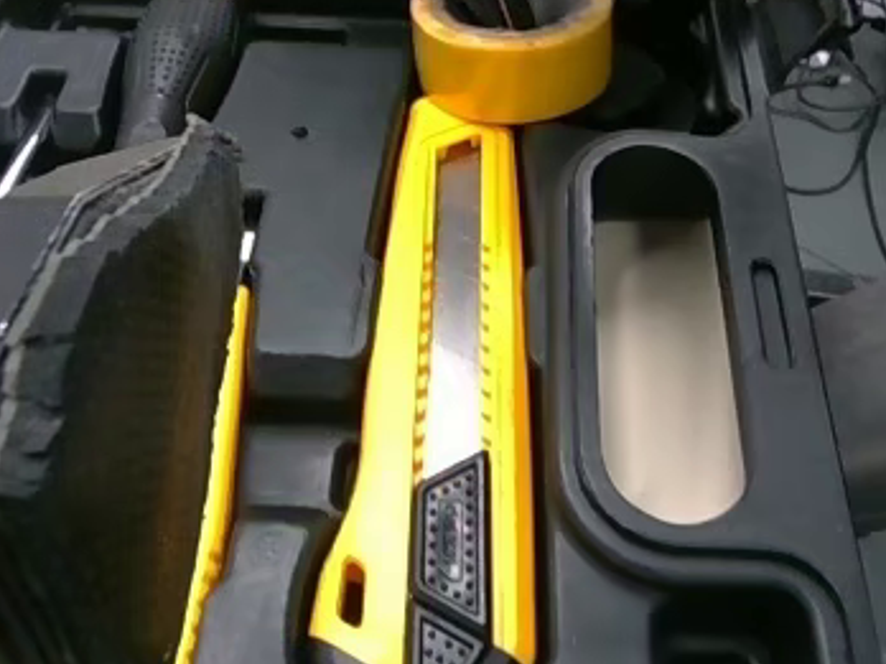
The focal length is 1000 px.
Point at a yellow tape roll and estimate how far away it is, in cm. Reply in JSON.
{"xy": [482, 75], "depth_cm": 21.7}
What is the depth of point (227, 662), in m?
0.152
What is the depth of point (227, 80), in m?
0.236
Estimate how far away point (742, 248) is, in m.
0.198
